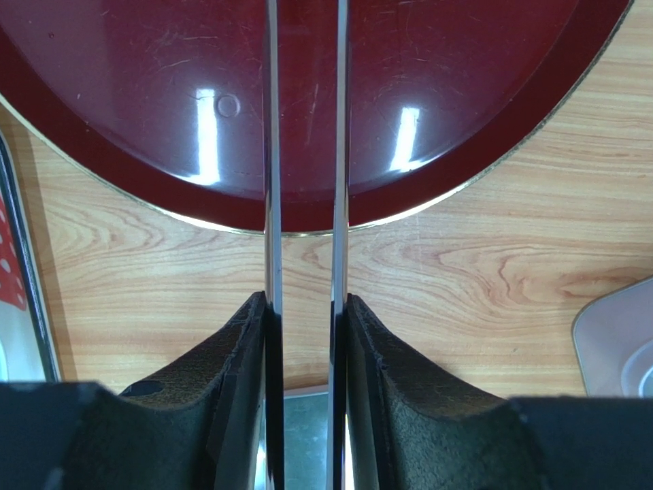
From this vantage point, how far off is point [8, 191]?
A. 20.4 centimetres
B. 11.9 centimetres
A.
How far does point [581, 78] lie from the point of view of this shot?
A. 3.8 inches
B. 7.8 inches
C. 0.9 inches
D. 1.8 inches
B.
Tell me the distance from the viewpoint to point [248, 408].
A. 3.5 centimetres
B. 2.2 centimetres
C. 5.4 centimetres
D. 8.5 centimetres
D.
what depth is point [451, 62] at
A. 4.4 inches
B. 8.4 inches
B.
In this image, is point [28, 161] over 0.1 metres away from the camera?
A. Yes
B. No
A.
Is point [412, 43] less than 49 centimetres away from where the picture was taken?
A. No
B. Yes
B.
